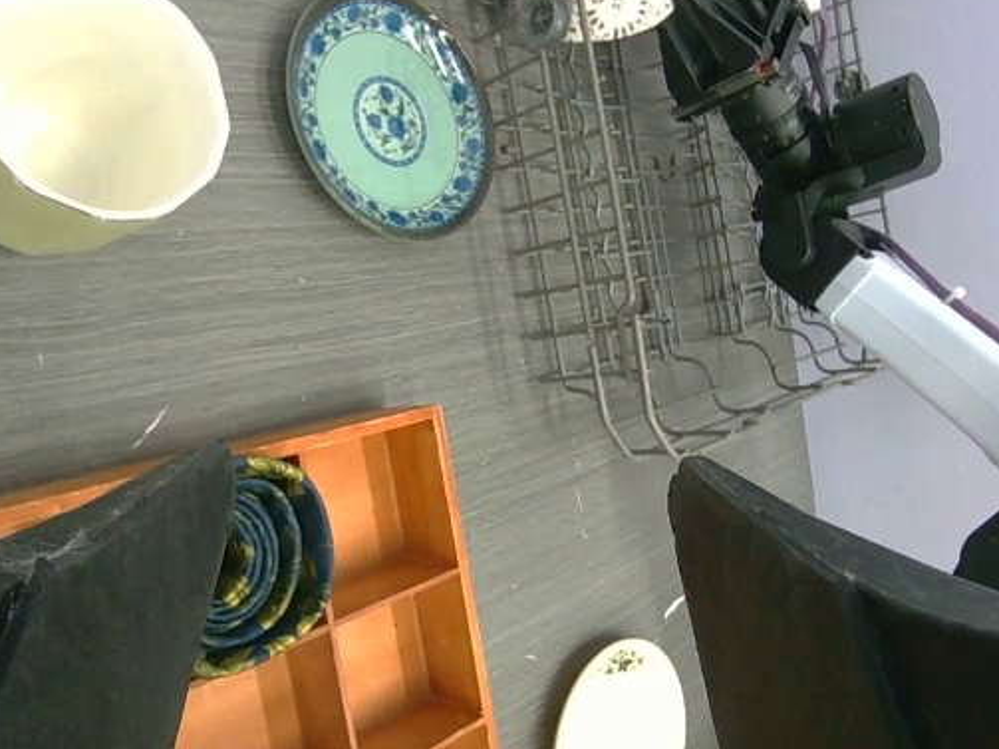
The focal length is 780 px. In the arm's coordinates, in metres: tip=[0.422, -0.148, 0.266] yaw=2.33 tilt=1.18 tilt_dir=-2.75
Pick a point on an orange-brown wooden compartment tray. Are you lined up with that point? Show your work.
Orange-brown wooden compartment tray: pixel (388, 678)
Spot straight below the gripper: (70, 476)
Error right in the picture ~ 0.175 m
Error up in the picture ~ -0.107 m
Picture right, in the arm's axes = (cos(yaw), sin(yaw)) = (cos(2.33), sin(2.33)) = (-0.688, 0.725)
Picture up, in the arm's axes = (-sin(yaw), cos(yaw)) = (-0.725, -0.688)
Move = error right * picture right + error up * picture up = 0.175 * (-0.688, 0.725) + (-0.107) * (-0.725, -0.688) = (-0.043, 0.200) m
Goal = tip + move = (0.422, -0.148) + (-0.043, 0.200) = (0.379, 0.052) m
Length of the move = sqrt((-0.043)**2 + 0.200**2) = 0.205 m
Lined up (within 0.02 m)? 0.205 >= 0.02, so no
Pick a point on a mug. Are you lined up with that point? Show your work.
Mug: pixel (74, 116)
Spot straight below the gripper: (70, 476)
Error right in the picture ~ -0.022 m
Error up in the picture ~ 0.145 m
Picture right, in the arm's axes = (cos(yaw), sin(yaw)) = (cos(2.33), sin(2.33)) = (-0.688, 0.725)
Picture up, in the arm's axes = (-sin(yaw), cos(yaw)) = (-0.725, -0.688)
Move = error right * picture right + error up * picture up = -0.022 * (-0.688, 0.725) + 0.145 * (-0.725, -0.688) = (-0.090, -0.116) m
Goal = tip + move = (0.422, -0.148) + (-0.090, -0.116) = (0.332, -0.264) m
Length of the move = sqrt((-0.090)**2 + (-0.116)**2) = 0.147 m
Lined up (within 0.02 m)? 0.147 >= 0.02, so no
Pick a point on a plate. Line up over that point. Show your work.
Plate: pixel (388, 106)
Spot straight below the gripper: (70, 476)
Error right in the picture ~ 0.155 m
Error up in the picture ~ 0.224 m
Picture right, in the arm's axes = (cos(yaw), sin(yaw)) = (cos(2.33), sin(2.33)) = (-0.688, 0.725)
Picture up, in the arm's axes = (-sin(yaw), cos(yaw)) = (-0.725, -0.688)
Move = error right * picture right + error up * picture up = 0.155 * (-0.688, 0.725) + 0.224 * (-0.725, -0.688) = (-0.269, -0.042) m
Goal = tip + move = (0.422, -0.148) + (-0.269, -0.042) = (0.153, -0.190) m
Length of the move = sqrt((-0.269)**2 + (-0.042)**2) = 0.272 m
Already lined up (within 0.02 m)? 0.272 >= 0.02, so no
